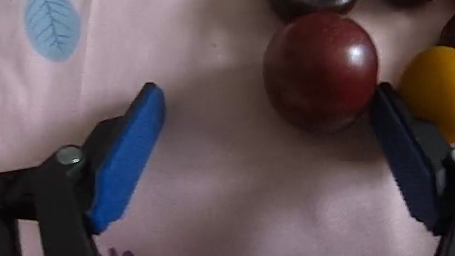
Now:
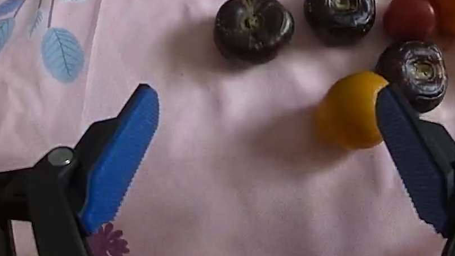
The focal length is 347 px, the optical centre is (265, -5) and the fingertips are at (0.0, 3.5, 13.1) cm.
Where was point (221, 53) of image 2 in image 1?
[276, 12]
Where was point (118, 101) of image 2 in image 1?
[126, 88]
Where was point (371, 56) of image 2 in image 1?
[436, 25]
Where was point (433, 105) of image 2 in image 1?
out of view
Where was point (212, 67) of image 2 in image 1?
[256, 32]
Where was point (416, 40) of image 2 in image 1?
out of view
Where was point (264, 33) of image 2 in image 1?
out of view
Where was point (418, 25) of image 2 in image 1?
out of view
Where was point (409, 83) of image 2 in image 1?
out of view
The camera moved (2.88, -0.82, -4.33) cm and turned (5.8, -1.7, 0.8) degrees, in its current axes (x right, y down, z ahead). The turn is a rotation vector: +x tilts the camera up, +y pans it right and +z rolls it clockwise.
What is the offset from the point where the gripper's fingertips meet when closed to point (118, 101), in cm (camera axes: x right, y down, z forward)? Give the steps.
In image 1: (126, 88)
Lens distortion: too large to triangulate
Depth by eye ≈ 16.7 cm
Right of the camera ≈ -7.8 cm
Down from the camera ≈ 5.7 cm
From the fingertips = (right, down, depth) − fingertips = (-7.8, 5.7, 16.7) − (0.0, 3.5, 13.1) = (-7.8, 2.2, 3.6) cm
Would the fingertips close on that exact spot? no
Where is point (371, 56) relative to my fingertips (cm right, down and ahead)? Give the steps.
In image 1: (436, 25)
Lens distortion: too large to triangulate
Depth by eye ≈ 18.6 cm
Right of the camera ≈ 5.9 cm
Down from the camera ≈ 3.4 cm
From the fingertips = (right, down, depth) − fingertips = (5.9, 3.4, 18.6) − (0.0, 3.5, 13.1) = (5.9, -0.1, 5.5) cm
Would the fingertips close on that exact spot? no
